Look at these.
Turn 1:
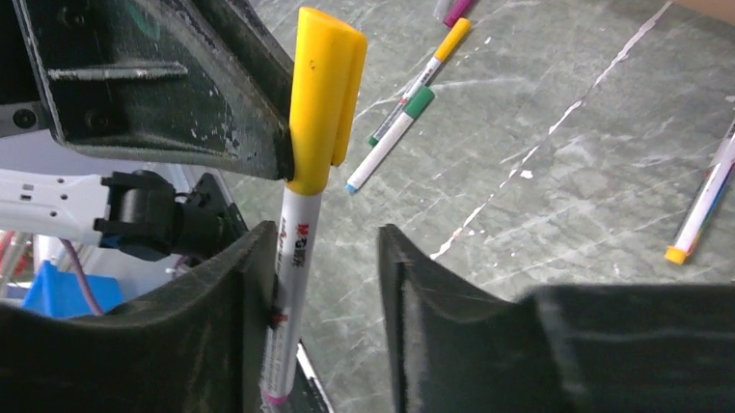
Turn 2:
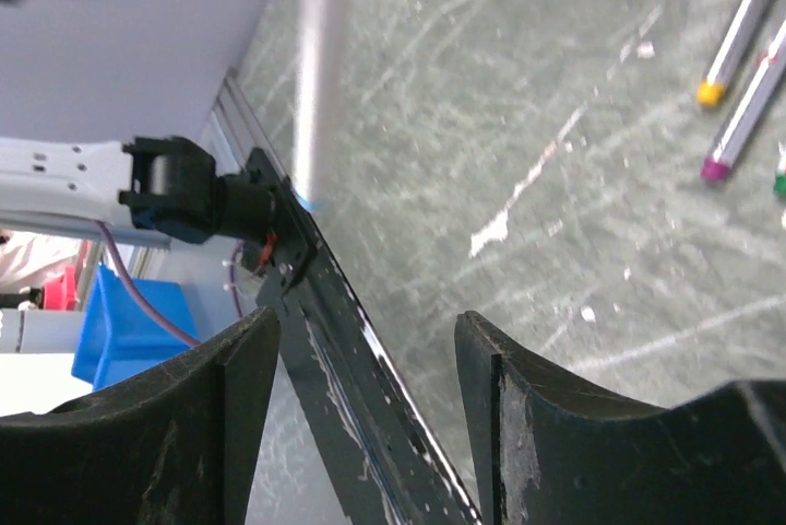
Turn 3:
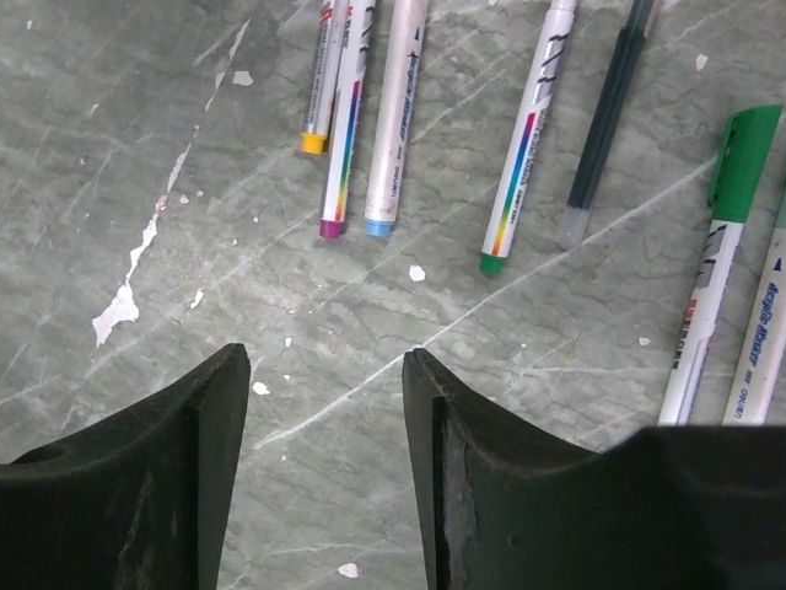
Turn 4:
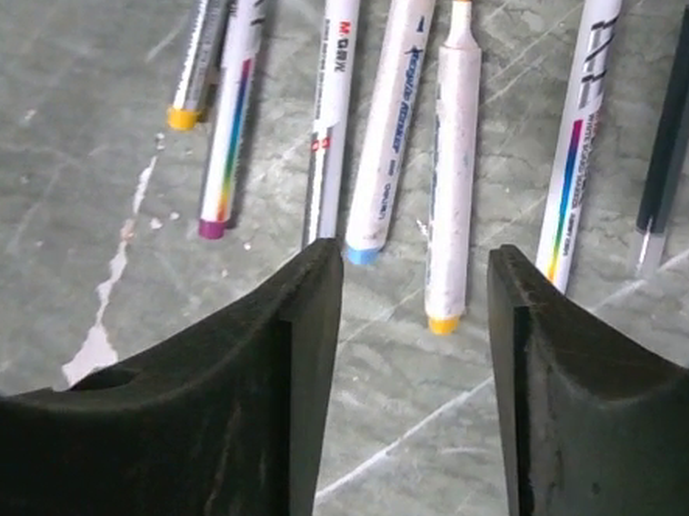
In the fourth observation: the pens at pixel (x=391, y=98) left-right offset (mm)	10 to the left
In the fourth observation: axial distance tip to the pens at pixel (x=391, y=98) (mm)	65
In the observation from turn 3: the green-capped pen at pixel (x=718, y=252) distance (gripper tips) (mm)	157
